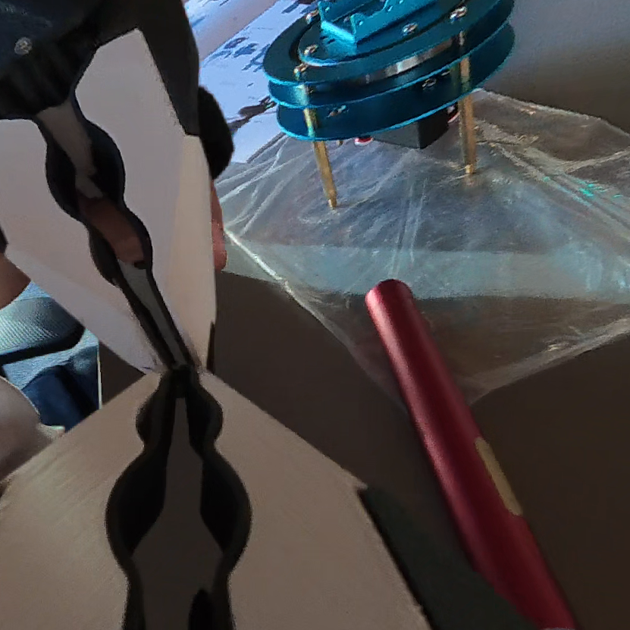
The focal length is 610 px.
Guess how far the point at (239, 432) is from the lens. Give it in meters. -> It's roughly 0.105m from the lens.
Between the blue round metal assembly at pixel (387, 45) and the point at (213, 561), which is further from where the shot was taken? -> The blue round metal assembly at pixel (387, 45), it's more distant.
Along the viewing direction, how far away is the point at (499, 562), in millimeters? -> Somewhere near 179mm.
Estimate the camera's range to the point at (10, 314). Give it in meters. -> 0.608m, roughly.
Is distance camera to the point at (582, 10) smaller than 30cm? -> no
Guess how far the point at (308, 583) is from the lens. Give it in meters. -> Maybe 0.075m.
